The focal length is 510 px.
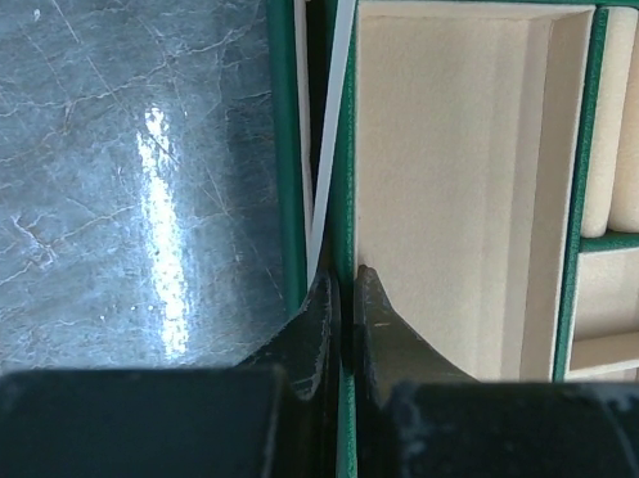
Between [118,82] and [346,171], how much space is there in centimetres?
10.9

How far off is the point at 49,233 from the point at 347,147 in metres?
0.136

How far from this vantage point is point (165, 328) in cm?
21.9

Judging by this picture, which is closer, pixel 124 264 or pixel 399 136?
pixel 399 136

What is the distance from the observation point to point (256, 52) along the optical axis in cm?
18.9

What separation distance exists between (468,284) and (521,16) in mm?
79

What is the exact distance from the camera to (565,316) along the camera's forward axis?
0.147 m

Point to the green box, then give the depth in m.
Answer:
(286, 139), 0.187 m

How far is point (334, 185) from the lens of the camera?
0.416 ft

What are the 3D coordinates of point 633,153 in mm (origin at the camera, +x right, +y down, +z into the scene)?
(92, -25, 139)

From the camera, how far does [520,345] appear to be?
163mm

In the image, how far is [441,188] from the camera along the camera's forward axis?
0.475 ft

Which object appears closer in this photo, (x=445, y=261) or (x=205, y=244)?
(x=445, y=261)

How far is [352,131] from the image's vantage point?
0.393 ft

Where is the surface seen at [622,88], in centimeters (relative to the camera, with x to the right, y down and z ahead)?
(8.5, -4.2, 13.2)

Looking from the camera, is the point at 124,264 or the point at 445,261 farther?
the point at 124,264

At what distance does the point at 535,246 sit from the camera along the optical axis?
151mm

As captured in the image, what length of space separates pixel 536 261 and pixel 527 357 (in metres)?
0.033
